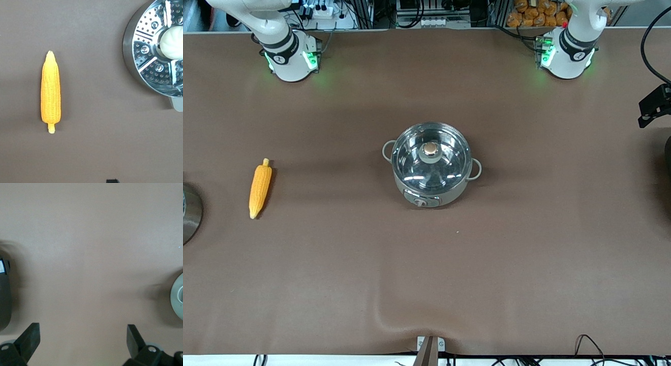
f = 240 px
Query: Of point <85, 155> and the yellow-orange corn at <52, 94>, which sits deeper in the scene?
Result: point <85, 155>
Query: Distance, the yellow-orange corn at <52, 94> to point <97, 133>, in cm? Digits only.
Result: 17.1
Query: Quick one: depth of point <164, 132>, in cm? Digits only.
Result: 66.7
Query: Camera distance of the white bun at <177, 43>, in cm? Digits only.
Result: 58.1
